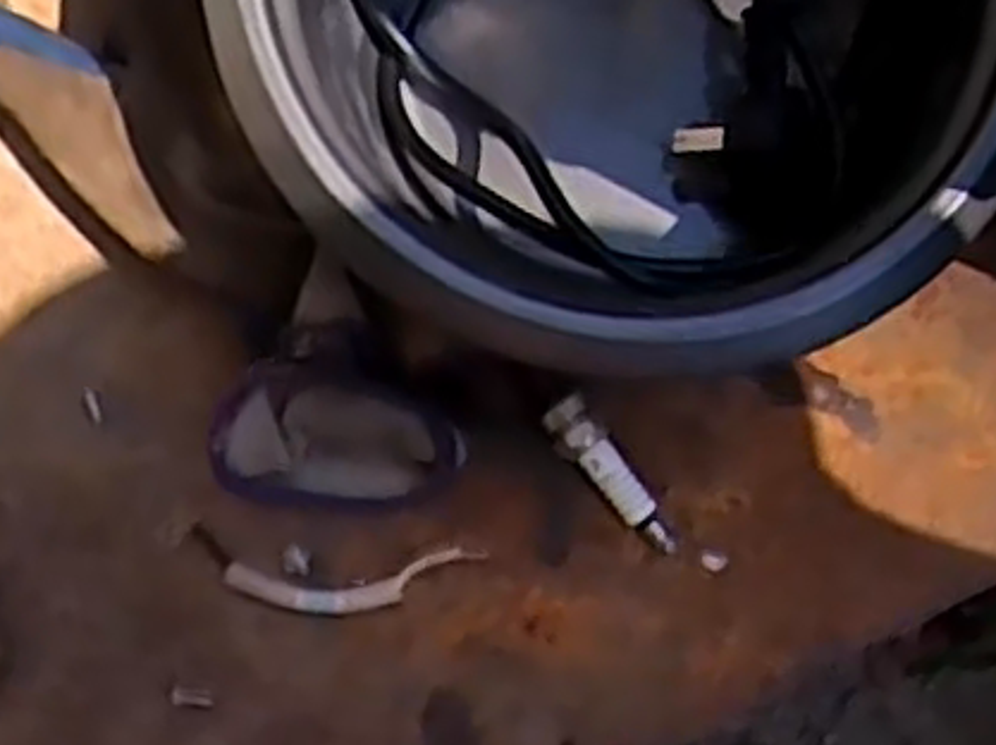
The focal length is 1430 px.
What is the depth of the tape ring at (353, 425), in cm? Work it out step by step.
Edges: (211, 426), (467, 448)
Real size: about 7.3 cm
Apparent size = sqrt((467 - 211)^2 + (448 - 426)^2) = 257 px
Depth = focal length * real size / apparent size = 1430 * 7.3 / 257 = 40.6 cm
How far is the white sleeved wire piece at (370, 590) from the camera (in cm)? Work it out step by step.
Edges: (222, 576), (487, 558)
Real size: about 7.7 cm
Apparent size = sqrt((487 - 222)^2 + (576 - 558)^2) = 266 px
Depth = focal length * real size / apparent size = 1430 * 7.7 / 266 = 41.4 cm
